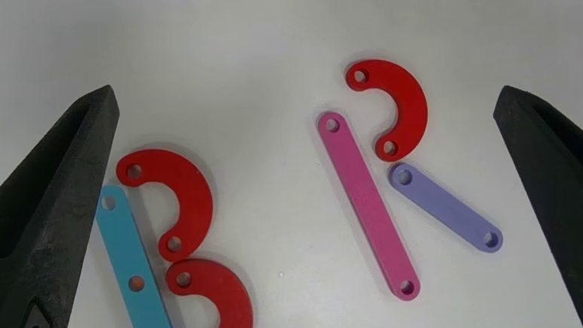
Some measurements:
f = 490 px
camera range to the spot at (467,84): 33.5 cm.
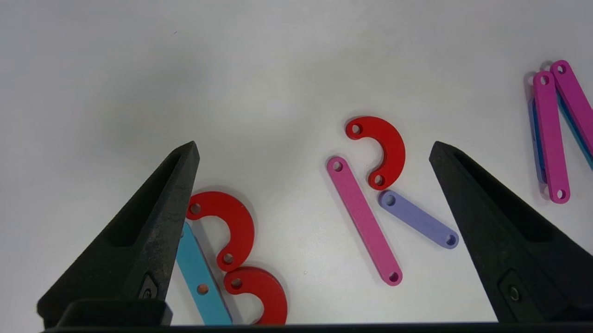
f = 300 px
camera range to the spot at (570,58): 30.3 cm.
